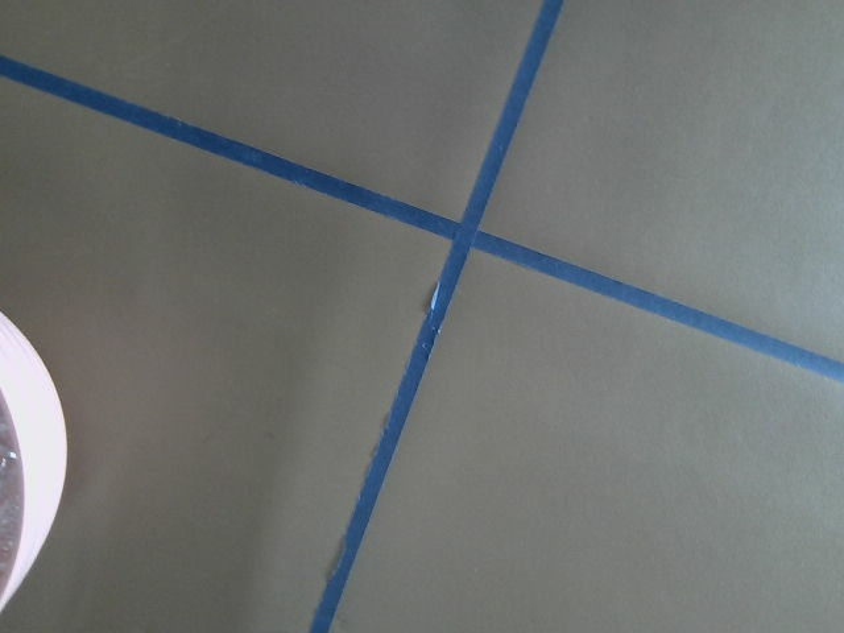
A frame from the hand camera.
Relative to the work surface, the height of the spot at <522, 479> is 0 cm.
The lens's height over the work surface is 33 cm.
